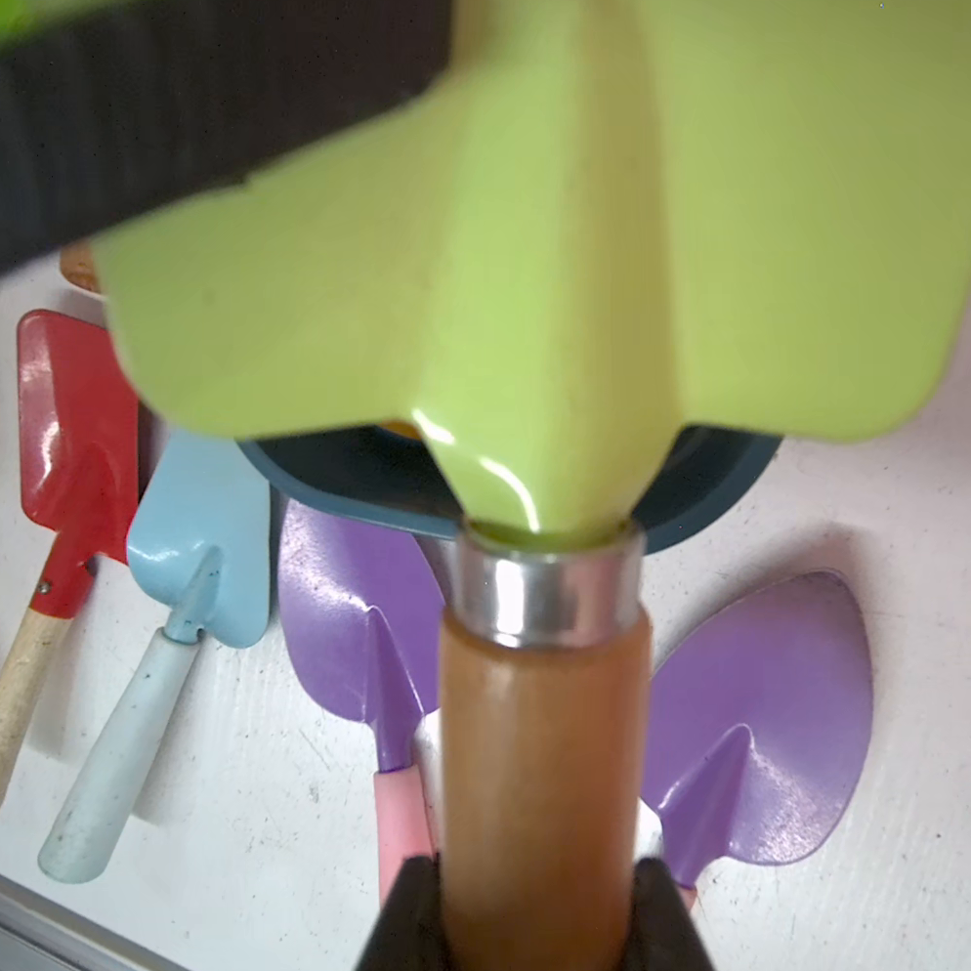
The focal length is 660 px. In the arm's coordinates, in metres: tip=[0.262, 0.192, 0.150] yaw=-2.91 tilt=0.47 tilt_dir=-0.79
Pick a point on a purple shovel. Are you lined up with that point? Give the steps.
Purple shovel: pixel (763, 685)
Going straight down, the gripper lands at: (551, 898)
Offset right in the picture ≈ 0.037 m
Offset up in the picture ≈ -0.006 m, after correcting for the viewing angle (in raw pixels, the point is above the landing spot)
Picture right, in the arm's axes = (cos(yaw), sin(yaw)) = (cos(-2.91), sin(-2.91)) = (-0.973, -0.230)
Picture up, in the arm's axes = (-sin(yaw), cos(yaw)) = (0.230, -0.973)
Move = offset right * picture right + offset up * picture up = 0.037 * (-0.973, -0.230) + (-0.006) * (0.230, -0.973) = (-0.037, -0.003) m
New position = tip + move = (0.262, 0.192) + (-0.037, -0.003) = (0.225, 0.189) m
Length of the move = sqrt((-0.037)^2 + (-0.003)^2) = 0.037 m
Lined up (within 0.02 m)? 0.037 >= 0.02, so no
